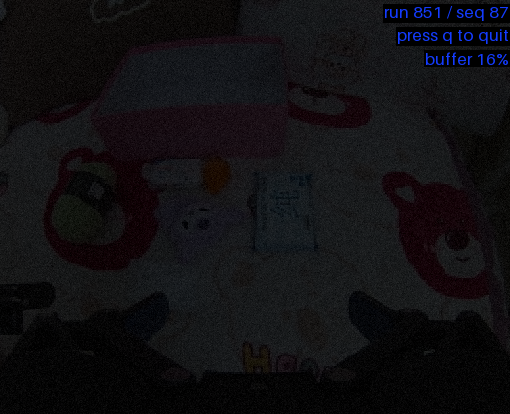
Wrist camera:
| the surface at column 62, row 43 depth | 0.403 m |
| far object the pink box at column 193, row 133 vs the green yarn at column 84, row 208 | the pink box |
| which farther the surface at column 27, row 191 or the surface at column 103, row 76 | the surface at column 103, row 76 |
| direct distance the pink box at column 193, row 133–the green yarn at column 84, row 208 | 0.183 m |
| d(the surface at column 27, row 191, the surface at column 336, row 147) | 0.574 m |
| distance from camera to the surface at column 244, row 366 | 0.277 m |
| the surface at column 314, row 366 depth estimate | 0.275 m |
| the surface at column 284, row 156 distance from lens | 0.434 m |
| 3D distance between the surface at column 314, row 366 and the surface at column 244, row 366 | 0.082 m |
